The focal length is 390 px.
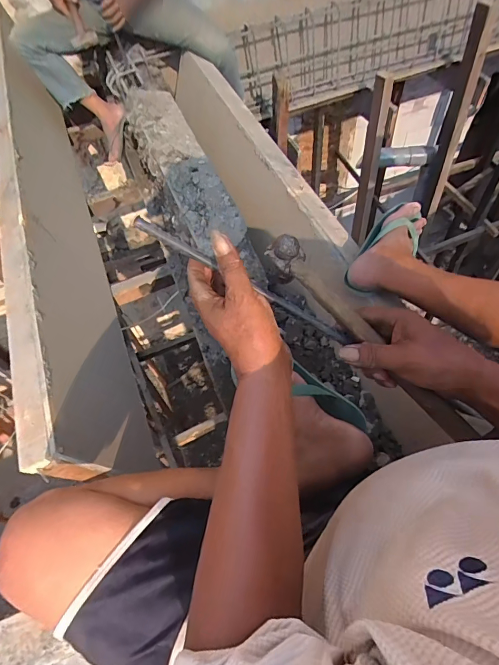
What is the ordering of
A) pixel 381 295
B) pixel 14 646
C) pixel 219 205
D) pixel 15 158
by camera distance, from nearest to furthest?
pixel 14 646 → pixel 381 295 → pixel 219 205 → pixel 15 158

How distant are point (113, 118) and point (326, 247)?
38.35 inches

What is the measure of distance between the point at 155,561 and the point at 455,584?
32.1 cm

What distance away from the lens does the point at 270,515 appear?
0.975ft

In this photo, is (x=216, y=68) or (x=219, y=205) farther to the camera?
(x=216, y=68)

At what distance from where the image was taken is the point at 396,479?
1.145 ft

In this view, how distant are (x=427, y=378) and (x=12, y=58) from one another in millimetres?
1577

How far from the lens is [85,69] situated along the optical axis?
65.52 inches

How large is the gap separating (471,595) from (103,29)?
1.455 meters

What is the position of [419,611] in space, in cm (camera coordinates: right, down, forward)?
(7.9, 12.9, 18.0)

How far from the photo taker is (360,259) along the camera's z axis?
767mm

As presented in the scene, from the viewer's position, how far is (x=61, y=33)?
1.132 m

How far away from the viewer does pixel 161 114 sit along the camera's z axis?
3.611 feet

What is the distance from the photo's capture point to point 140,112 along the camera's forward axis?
1108 mm

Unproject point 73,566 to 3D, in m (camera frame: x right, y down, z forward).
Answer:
(-0.178, 0.238, 0.395)

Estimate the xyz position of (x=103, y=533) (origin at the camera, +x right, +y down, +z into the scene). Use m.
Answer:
(-0.155, 0.215, 0.415)

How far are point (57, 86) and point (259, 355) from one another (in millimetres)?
1383

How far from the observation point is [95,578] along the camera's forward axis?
395 millimetres

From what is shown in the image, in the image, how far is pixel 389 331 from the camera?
16.72 inches

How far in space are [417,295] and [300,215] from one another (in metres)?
0.374

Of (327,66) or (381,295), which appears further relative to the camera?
(327,66)

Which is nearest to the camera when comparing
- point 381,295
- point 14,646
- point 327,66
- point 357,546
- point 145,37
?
point 357,546
